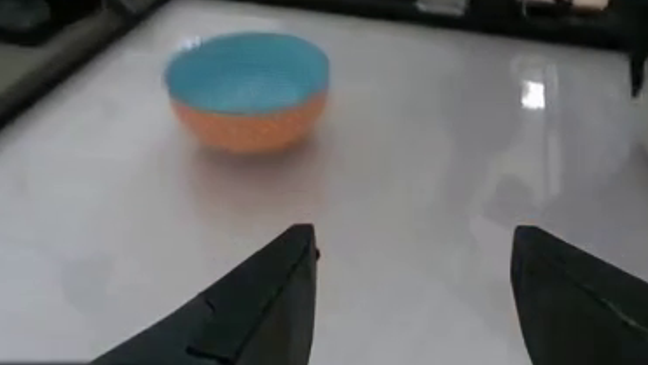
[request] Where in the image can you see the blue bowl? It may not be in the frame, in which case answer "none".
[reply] [250, 91]
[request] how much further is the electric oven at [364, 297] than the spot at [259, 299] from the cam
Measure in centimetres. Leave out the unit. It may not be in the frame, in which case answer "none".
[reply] none
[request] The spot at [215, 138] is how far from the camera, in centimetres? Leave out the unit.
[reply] 41.6
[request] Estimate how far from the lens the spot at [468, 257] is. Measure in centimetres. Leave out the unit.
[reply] 36.4
